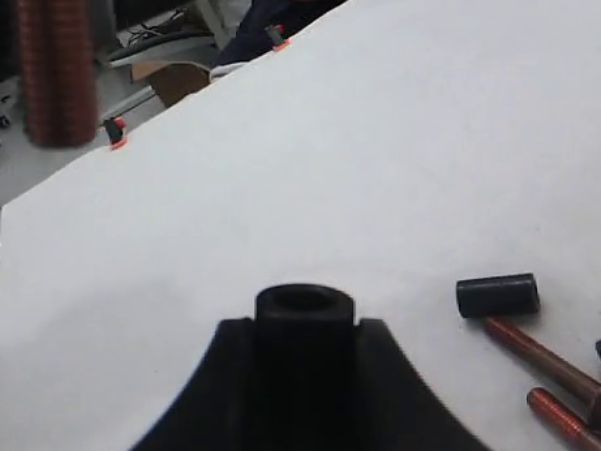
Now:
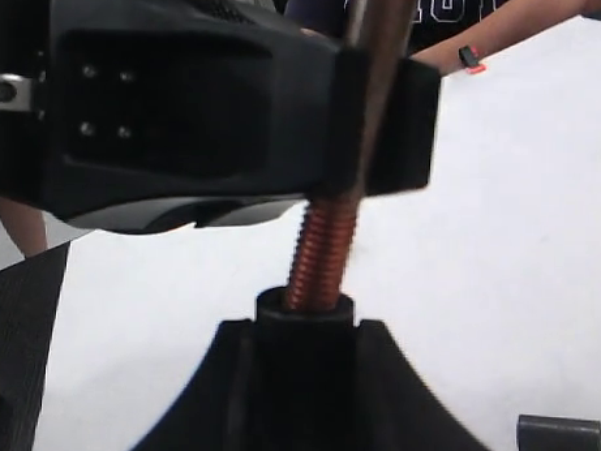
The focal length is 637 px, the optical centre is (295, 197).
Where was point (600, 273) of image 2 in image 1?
[522, 148]
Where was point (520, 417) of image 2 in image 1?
[458, 283]
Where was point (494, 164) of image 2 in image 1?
[416, 68]
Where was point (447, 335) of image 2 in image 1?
[386, 228]
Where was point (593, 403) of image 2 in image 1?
[525, 262]
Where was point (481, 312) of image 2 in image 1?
[416, 201]
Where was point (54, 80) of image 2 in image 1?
moved
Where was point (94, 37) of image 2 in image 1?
moved
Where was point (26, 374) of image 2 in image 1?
out of view
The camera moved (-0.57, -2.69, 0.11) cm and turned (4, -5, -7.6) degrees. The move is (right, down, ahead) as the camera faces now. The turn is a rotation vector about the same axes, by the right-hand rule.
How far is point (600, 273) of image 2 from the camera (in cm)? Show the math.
In image 1: (522, 148)
Lens distortion: small
Without the rotation = (522, 148) rotated by (-4, 5, 7.6) degrees = (588, 227)
Disparity in y = 227 - 273 = -46 px
Pixels from centre = 227 - 197 = 30 px
Depth = (focal length * move down - pixels from centre * move ahead) / disparity = (637 * (-2.69) - 30 * 0.11) / (-46) = (-1713.53 - 3.3) / (-46) = -1716.83 / (-46) = 37.3 cm
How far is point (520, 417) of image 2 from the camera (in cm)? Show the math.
In image 1: (458, 283)
Lens distortion: small
Without the rotation = (458, 283) rotated by (-4, 5, 7.6) degrees = (505, 357)
Disparity in y = 357 - 417 = -60 px
Pixels from centre = 357 - 197 = 160 px
Depth = (focal length * move down - pixels from centre * move ahead) / disparity = (637 * (-2.69) - 160 * 0.11) / (-60) = (-1713.53 - 17.6) / (-60) = -1731.13 / (-60) = 28.9 cm
